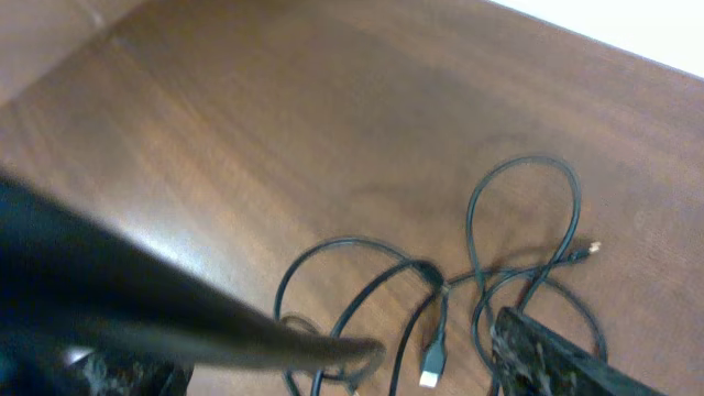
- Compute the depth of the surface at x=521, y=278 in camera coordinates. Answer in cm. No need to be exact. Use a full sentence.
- The estimated depth of the surface at x=521, y=278 from the camera is 34 cm.
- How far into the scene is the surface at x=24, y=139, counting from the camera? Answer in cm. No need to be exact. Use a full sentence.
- Seen from the camera, the surface at x=24, y=139 lies at a depth of 62 cm.
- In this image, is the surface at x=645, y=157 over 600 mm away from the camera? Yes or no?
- No
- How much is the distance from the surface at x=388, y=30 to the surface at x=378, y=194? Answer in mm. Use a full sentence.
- The real-world distance between the surface at x=388, y=30 and the surface at x=378, y=194 is approximately 279 mm.
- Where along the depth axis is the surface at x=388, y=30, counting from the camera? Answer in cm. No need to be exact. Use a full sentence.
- In this image, the depth of the surface at x=388, y=30 is roughly 54 cm.
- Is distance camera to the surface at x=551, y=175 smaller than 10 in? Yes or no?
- No
